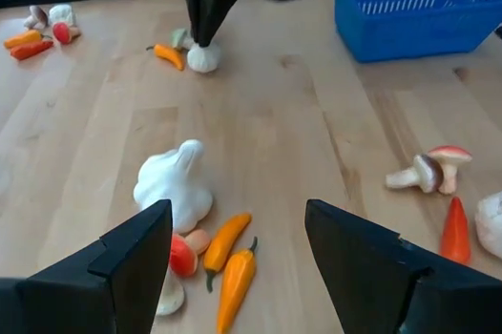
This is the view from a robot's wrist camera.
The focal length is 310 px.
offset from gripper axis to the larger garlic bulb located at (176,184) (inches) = left by 1.3, down by 1.0
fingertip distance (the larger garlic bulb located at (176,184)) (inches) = 3.9
